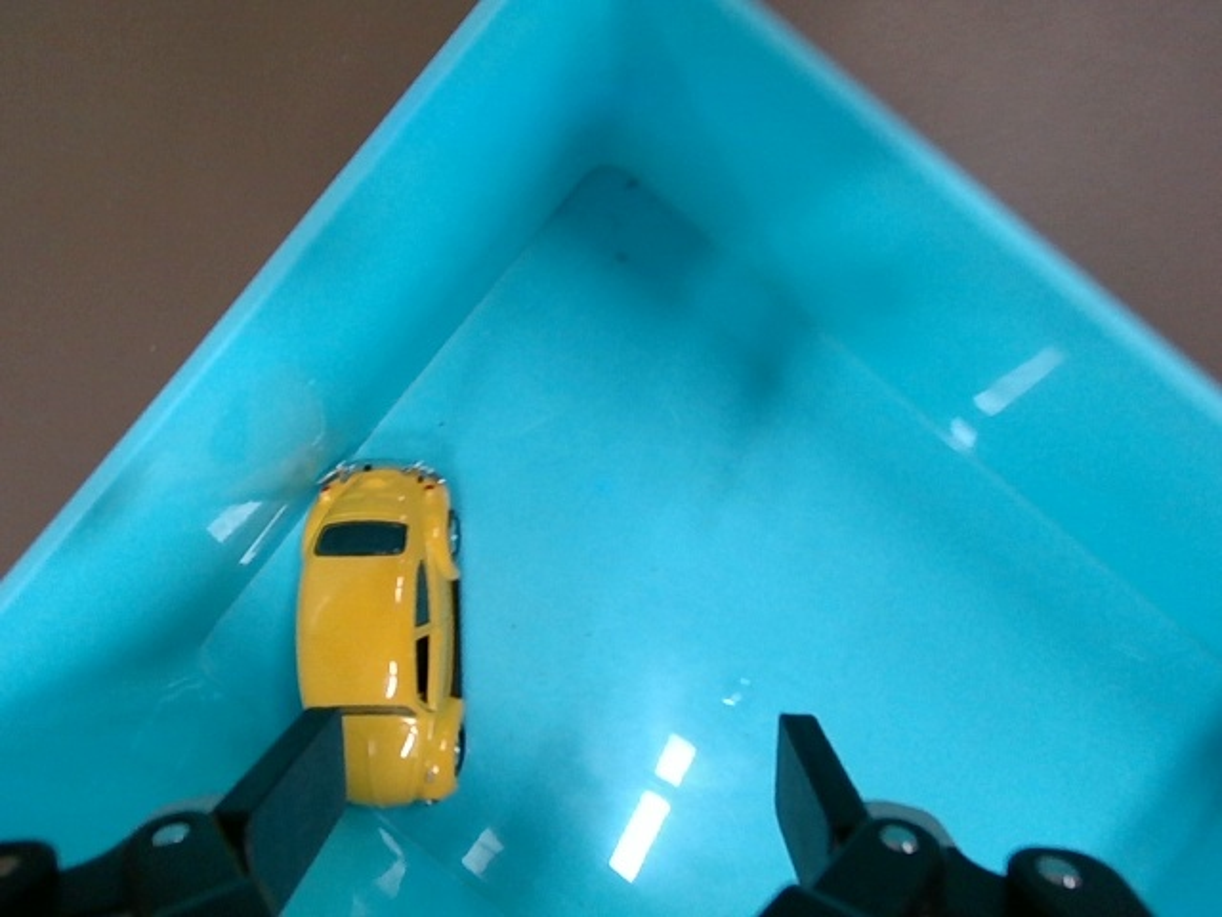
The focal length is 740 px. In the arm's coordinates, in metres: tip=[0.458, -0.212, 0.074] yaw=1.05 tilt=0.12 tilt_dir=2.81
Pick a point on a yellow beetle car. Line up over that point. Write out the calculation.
Yellow beetle car: at (379, 658)
Where the gripper would land: (586, 639)
Offset right in the image ≈ -0.061 m
Offset up in the image ≈ 0.001 m
Image right, in the arm's axes = (cos(yaw), sin(yaw)) = (cos(1.05), sin(1.05)) = (0.498, 0.867)
Image up, in the arm's axes = (-sin(yaw), cos(yaw)) = (-0.867, 0.498)
Move = offset right · image right + offset up · image up = -0.061 · (0.498, 0.867) + 0.001 · (-0.867, 0.498) = (-0.031, -0.052) m
Goal = tip + move = (0.458, -0.212) + (-0.031, -0.052) = (0.427, -0.264) m
Distance to move = √((-0.031)² + (-0.052)²) = 0.061 m
Lined up already (within 0.02 m)? 0.061 ≥ 0.02, so no
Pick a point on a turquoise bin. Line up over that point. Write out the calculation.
Turquoise bin: at (791, 434)
Where the gripper would land: (586, 639)
Offset right in the image ≈ 0.070 m
Offset up in the image ≈ 0.068 m
Image right, in the arm's axes = (cos(yaw), sin(yaw)) = (cos(1.05), sin(1.05)) = (0.498, 0.867)
Image up, in the arm's axes = (-sin(yaw), cos(yaw)) = (-0.867, 0.498)
Move = offset right · image right + offset up · image up = 0.070 · (0.498, 0.867) + 0.068 · (-0.867, 0.498) = (-0.024, 0.095) m
Goal = tip + move = (0.458, -0.212) + (-0.024, 0.095) = (0.434, -0.117) m
Distance to move = √((-0.024)² + 0.095²) = 0.098 m
Lined up already (within 0.02 m)? 0.098 ≥ 0.02, so no
